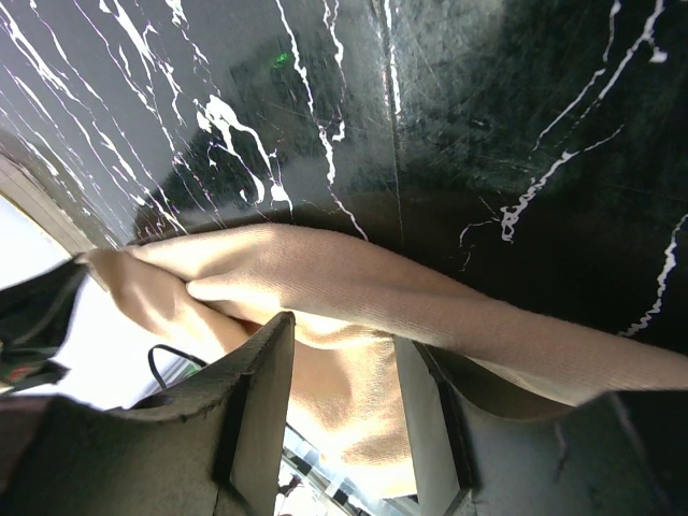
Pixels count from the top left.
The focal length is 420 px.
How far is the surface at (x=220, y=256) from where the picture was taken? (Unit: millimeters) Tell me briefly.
Roughly 183 mm.
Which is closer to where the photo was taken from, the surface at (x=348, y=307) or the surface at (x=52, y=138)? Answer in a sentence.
The surface at (x=348, y=307) is in front.
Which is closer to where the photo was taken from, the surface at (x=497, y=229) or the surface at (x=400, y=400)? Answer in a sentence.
That's the surface at (x=497, y=229).
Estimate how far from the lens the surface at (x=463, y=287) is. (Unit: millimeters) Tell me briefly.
Roughly 112 mm.
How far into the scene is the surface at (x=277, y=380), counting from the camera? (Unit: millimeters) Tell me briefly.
116 mm.
